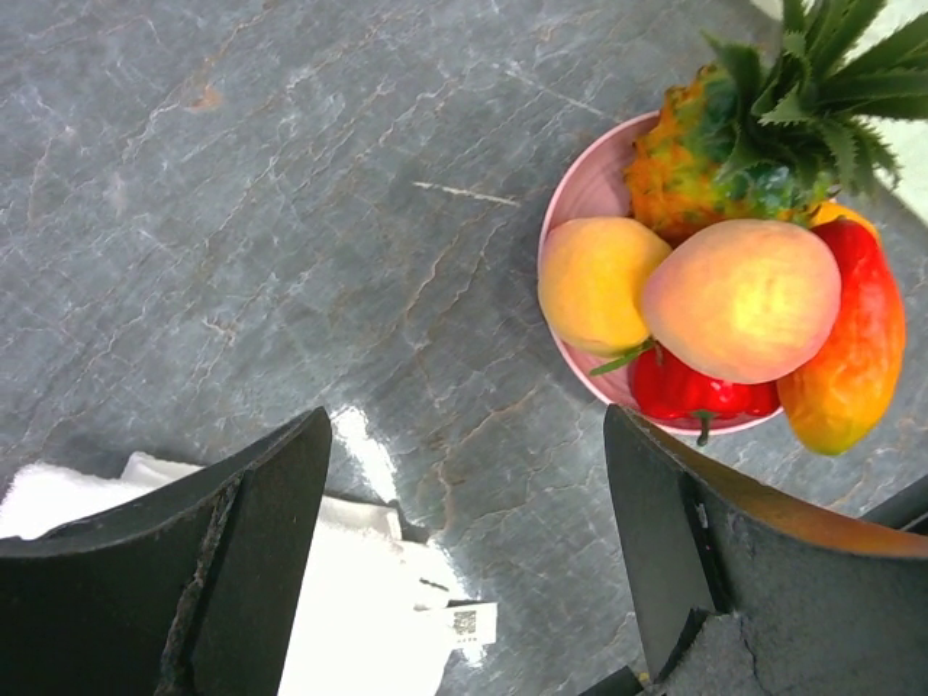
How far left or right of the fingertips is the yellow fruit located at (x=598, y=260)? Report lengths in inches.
Right by 2.5 inches
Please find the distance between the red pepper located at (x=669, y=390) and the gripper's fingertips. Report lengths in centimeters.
19.4 centimeters
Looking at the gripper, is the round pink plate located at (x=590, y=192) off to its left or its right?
Right
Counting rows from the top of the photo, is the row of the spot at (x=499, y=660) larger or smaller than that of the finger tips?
Larger
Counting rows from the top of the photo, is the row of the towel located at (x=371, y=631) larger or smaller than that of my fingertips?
Larger
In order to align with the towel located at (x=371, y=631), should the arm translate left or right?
Left
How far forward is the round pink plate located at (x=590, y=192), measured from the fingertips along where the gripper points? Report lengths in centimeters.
22.1 centimeters
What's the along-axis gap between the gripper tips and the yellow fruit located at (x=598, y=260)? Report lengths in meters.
0.134 meters
